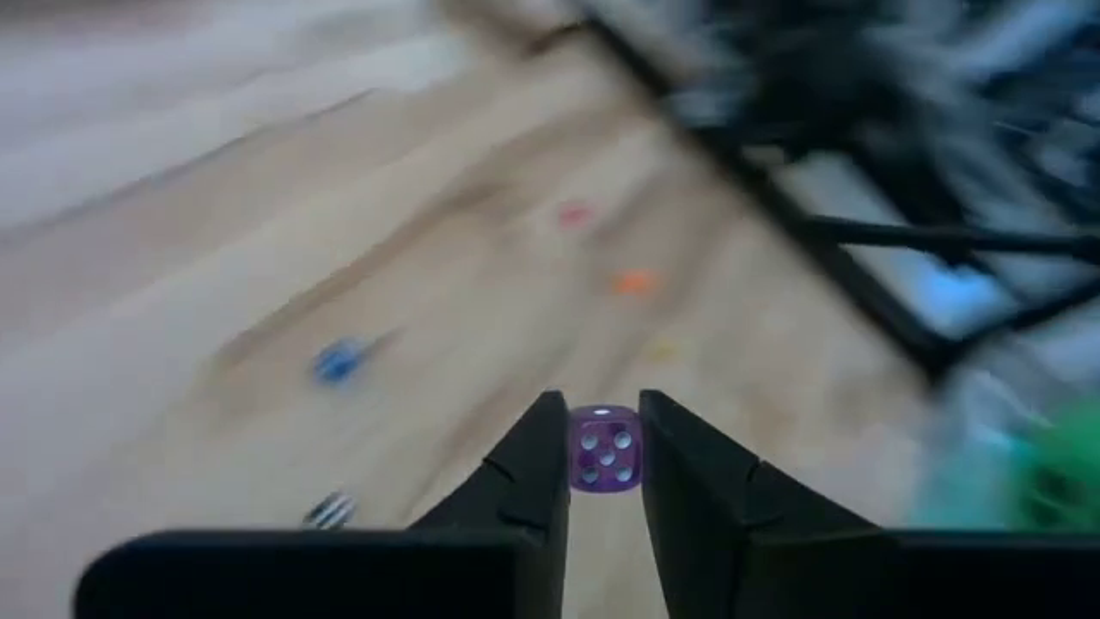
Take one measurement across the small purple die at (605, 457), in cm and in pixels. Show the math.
Real size ≈ 1.6 cm
Edge pixels: (605, 404), (605, 492)
Apparent size = 492 - 404 = 88 px
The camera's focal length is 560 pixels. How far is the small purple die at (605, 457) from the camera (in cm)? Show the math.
Depth = focal length · real size / apparent size = 560 · 1.6 / 88 = 10.2 cm
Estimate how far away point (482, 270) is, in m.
0.372
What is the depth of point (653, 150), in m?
0.579
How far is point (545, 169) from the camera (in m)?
0.465
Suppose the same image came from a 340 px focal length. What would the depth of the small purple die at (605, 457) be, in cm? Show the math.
Depth = focal length · real size / apparent size = 340 · 1.6 / 88 = 6.2 cm
